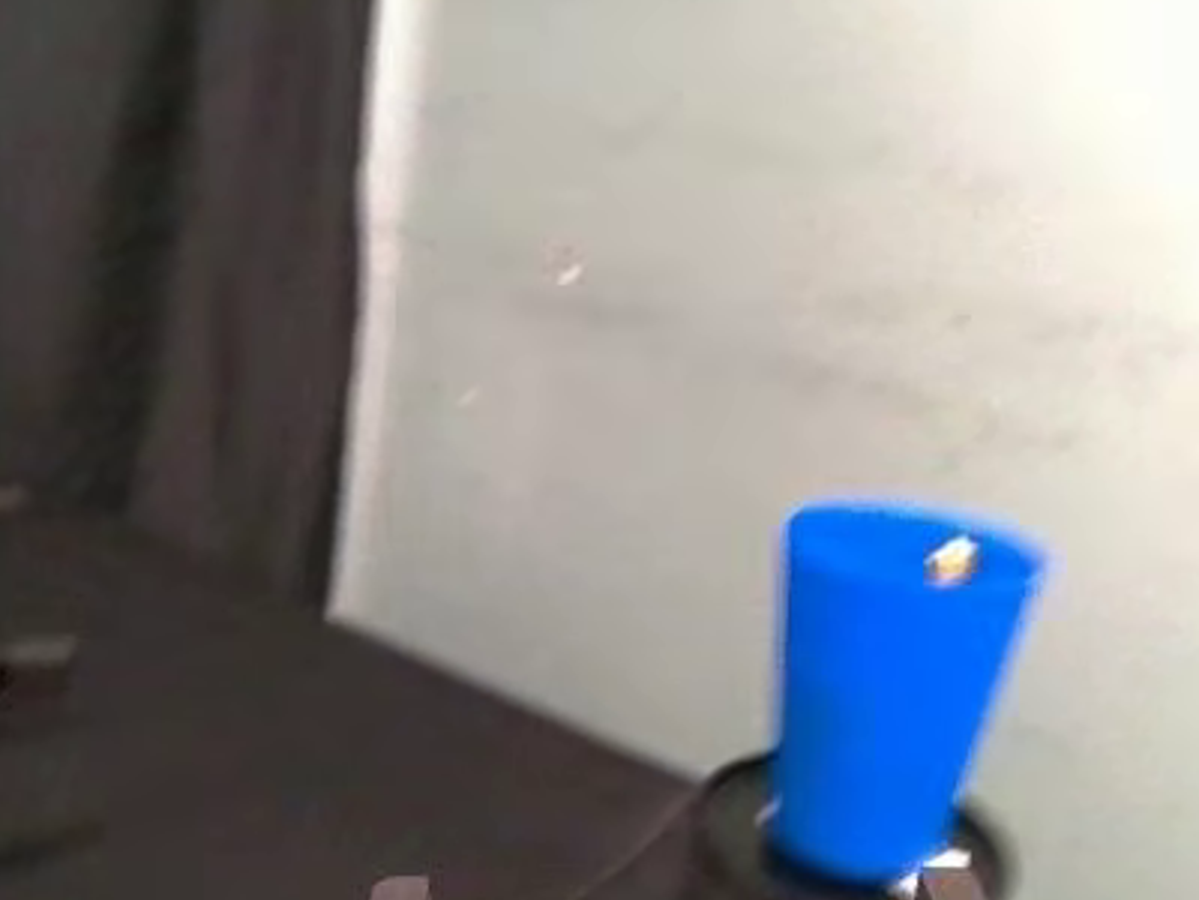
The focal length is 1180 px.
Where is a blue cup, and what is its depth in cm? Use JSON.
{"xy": [909, 598], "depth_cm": 26.0}
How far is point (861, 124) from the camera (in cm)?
74.6
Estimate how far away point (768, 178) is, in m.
0.79
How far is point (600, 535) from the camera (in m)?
0.92
